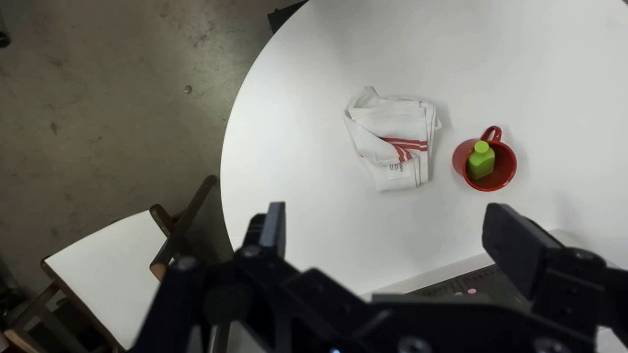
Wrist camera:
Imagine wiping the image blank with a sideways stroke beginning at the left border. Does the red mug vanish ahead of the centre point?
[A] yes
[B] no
B
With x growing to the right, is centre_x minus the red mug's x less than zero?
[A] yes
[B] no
A
